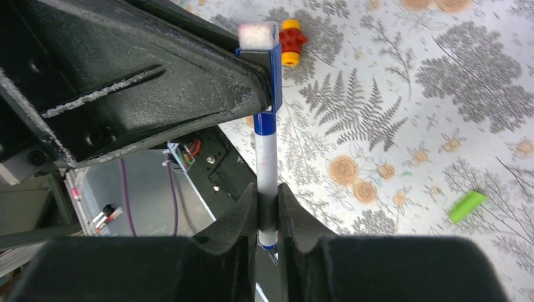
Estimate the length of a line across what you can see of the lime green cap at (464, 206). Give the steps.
True size ≈ 4.1 cm
Endpoints: (451, 219), (479, 193)
Size in the image = √((479 - 451)² + (219 - 193)²) = 38 px
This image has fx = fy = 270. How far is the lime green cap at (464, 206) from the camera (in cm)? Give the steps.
Distance = focal length × true size / size in the image = 270 × 4.1 / 38 = 29.1 cm
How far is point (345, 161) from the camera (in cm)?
37.7
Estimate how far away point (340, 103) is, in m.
0.381
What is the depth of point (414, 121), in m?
0.330
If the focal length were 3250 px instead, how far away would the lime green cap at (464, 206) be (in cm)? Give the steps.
Distance = focal length × true size / size in the image = 3250 × 4.1 / 38 = 350.7 cm
